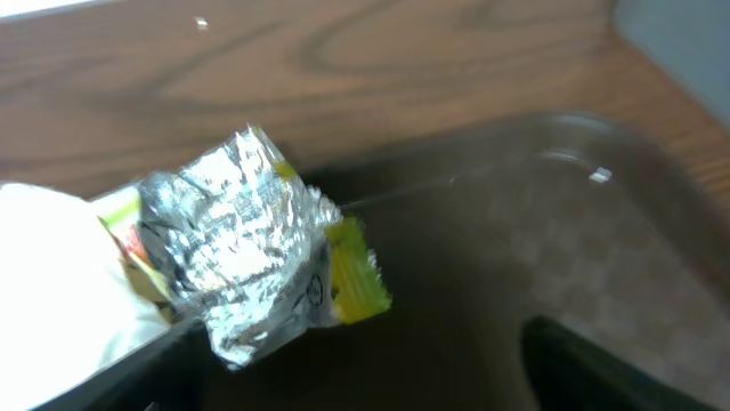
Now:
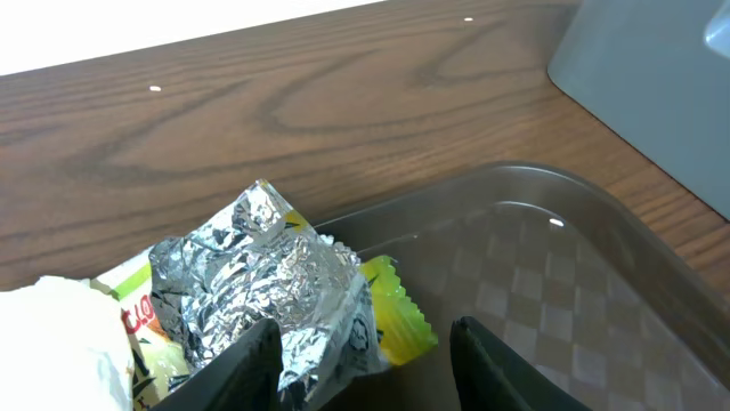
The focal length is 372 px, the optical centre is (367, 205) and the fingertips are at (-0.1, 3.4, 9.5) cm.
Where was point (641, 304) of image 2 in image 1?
[682, 265]
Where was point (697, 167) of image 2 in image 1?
out of view
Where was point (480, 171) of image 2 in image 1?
[523, 121]
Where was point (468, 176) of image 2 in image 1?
[509, 124]
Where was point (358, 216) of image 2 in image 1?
[391, 158]
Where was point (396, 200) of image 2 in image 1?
[430, 146]
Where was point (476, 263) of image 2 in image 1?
[511, 212]
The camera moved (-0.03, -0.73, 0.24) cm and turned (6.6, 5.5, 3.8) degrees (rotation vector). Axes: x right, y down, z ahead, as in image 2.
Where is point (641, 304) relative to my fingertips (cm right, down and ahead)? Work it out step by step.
Same point in image 1: (682, 265)
Lens distortion: small
Without the rotation = (682, 265) rotated by (-6.6, -5.5, -3.8) degrees = (635, 285)
Shift in y = 285 − 304 = -19 px
Pixels from centre = 285 − 205 = 80 px
Depth = (focal length × move down − pixels from centre × move ahead) ÷ shift = (372 × (-0.73) − 80 × 0.24) ÷ (-19) = (-271.56 − 19.2) ÷ (-19) = -290.76 ÷ (-19) = 15.3 cm
Right of the camera = (x − centre x) × depth ÷ focal length = (641 − 367) × 15.3 ÷ 372 = 11.3 cm
Down from the camera = (y − centre y) × depth ÷ focal length = (304 − 205) × 15.3 ÷ 372 = 4.1 cm
Offset = (right, down, depth) − fingertips = (11.3, 4.1, 15.3) − (-0.1, 3.4, 9.5) = (11.4, 0.7, 5.8) cm
Between the fingers? no
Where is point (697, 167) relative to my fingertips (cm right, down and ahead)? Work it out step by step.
Same point in image 1: out of view, so can't triangulate
Depth ≈ 18.4 cm
Right of the camera ≈ 16.6 cm
Down from the camera ≈ -1.9 cm
Offset = (right, down, depth) − fingertips = (16.6, -1.9, 18.4) − (-0.1, 3.4, 9.5) = (16.7, -5.3, 8.9) cm
Between the fingers? no
